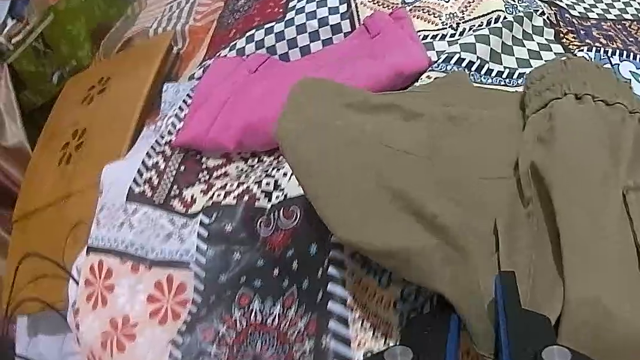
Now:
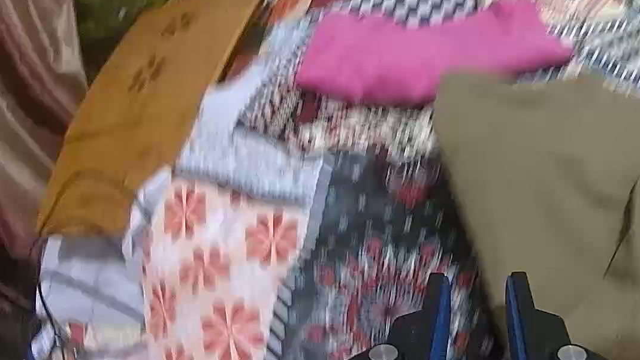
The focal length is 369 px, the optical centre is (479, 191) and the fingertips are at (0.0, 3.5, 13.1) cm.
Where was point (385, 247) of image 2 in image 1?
[253, 300]
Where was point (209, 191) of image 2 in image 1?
[114, 262]
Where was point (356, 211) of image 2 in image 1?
[232, 265]
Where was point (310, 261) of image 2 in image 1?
[194, 320]
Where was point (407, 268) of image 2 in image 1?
[272, 317]
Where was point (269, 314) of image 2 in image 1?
out of view
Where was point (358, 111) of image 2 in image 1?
[234, 162]
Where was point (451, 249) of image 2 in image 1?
[304, 297]
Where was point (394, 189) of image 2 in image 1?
[263, 236]
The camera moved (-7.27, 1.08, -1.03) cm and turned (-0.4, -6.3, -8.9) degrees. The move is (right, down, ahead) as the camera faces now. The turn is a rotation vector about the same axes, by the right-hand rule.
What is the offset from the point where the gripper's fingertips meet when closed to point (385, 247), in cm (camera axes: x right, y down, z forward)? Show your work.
Match in image 1: (253, 300)
Lens distortion: too large to triangulate
Estimated depth ≈ 22.5 cm
Right of the camera ≈ -5.9 cm
Down from the camera ≈ 3.5 cm
From the fingertips = (right, down, depth) - fingertips = (-5.9, 3.5, 22.5) - (0.0, 3.5, 13.1) = (-5.9, 0.0, 9.4) cm
Is that point where the fingertips would close? no
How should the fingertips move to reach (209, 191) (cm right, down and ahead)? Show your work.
Match in image 1: (114, 262)
Lens distortion: too large to triangulate
Estimated depth ≈ 21.3 cm
Right of the camera ≈ -19.5 cm
Down from the camera ≈ 0.0 cm
From the fingertips = (right, down, depth) - fingertips = (-19.5, 0.0, 21.3) - (0.0, 3.5, 13.1) = (-19.5, -3.5, 8.2) cm
Is that point where the fingertips would close? no
